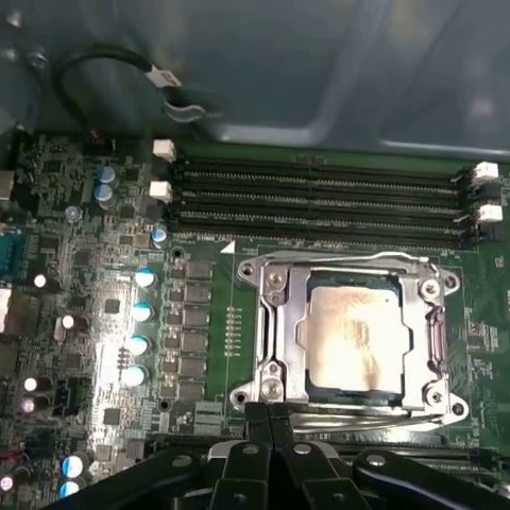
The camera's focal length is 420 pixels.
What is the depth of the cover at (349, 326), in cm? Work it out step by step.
Physical size ~ 7.5 cm
Endpoints: (349, 430), (350, 257)
Apparent size = sqrt((350 - 349)**2 + (430 - 257)**2) = 173 px
Depth = focal length * physical size / apparent size = 420 * 7.5 / 173 = 18.2 cm
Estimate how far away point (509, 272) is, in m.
0.20
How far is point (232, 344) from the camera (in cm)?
18.3
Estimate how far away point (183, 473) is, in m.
0.10
